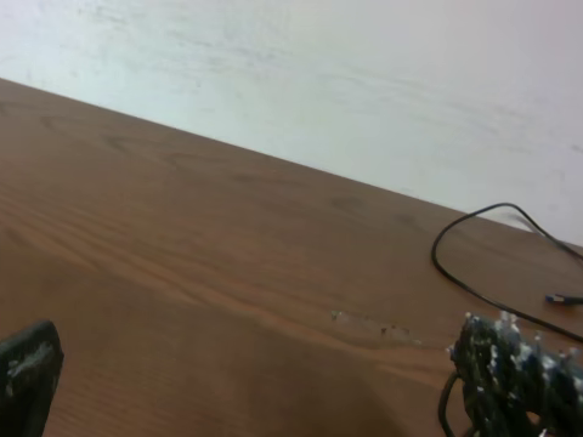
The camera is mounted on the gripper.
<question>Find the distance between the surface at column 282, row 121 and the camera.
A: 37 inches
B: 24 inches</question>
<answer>B: 24 inches</answer>
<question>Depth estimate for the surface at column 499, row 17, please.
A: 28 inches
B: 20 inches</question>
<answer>B: 20 inches</answer>
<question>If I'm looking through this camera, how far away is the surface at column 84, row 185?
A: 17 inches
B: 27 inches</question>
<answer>A: 17 inches</answer>
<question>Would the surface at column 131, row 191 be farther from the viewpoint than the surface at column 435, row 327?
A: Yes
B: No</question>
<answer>A: Yes</answer>
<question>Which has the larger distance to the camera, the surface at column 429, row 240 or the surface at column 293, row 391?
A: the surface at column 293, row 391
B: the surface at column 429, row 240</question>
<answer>B: the surface at column 429, row 240</answer>
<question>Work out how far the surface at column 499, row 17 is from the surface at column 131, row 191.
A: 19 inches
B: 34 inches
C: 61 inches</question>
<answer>A: 19 inches</answer>
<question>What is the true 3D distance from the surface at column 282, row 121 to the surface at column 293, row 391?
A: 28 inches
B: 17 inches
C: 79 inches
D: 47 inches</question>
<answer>B: 17 inches</answer>
